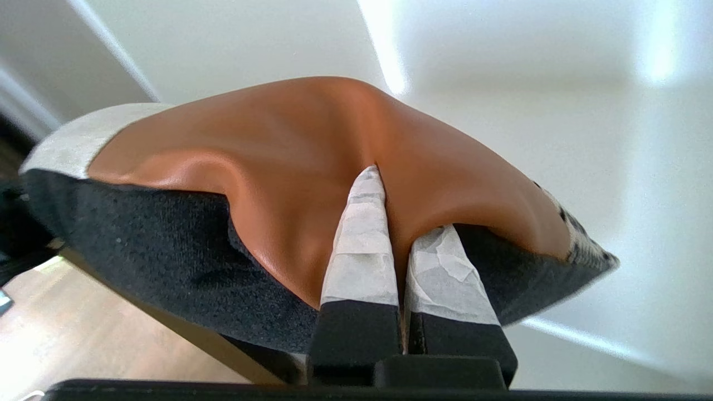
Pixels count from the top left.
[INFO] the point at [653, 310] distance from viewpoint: 14.4 inches
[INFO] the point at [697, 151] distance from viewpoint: 18.1 inches
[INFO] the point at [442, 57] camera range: 28.4 inches
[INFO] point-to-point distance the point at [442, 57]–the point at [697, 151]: 17.4 inches
